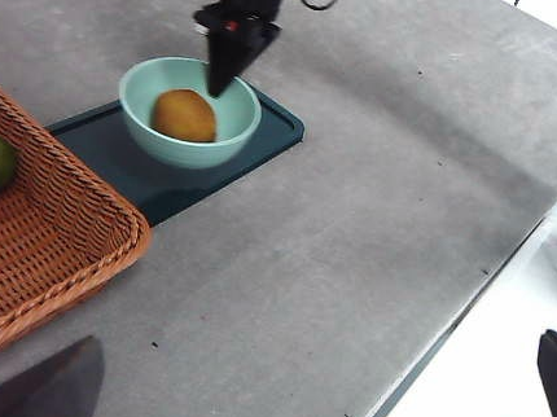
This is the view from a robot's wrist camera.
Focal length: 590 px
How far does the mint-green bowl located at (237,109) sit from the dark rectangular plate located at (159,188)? about 111 mm
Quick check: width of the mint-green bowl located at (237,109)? about 127 mm
